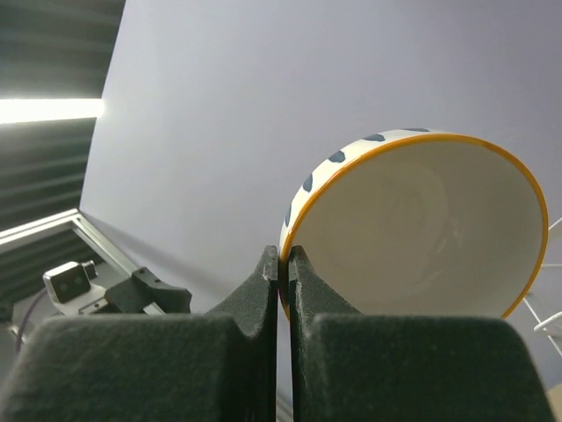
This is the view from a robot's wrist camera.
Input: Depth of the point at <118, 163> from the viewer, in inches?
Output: About 30.5 inches
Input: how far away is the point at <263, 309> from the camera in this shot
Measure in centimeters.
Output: About 8.1 centimeters
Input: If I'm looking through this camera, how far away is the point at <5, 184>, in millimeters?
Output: About 1951 millimeters
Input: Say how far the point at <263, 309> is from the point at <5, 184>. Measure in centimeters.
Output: About 247.4 centimeters
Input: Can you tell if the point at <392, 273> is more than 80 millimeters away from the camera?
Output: Yes
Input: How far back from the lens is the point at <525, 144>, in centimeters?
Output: About 41.4 centimeters
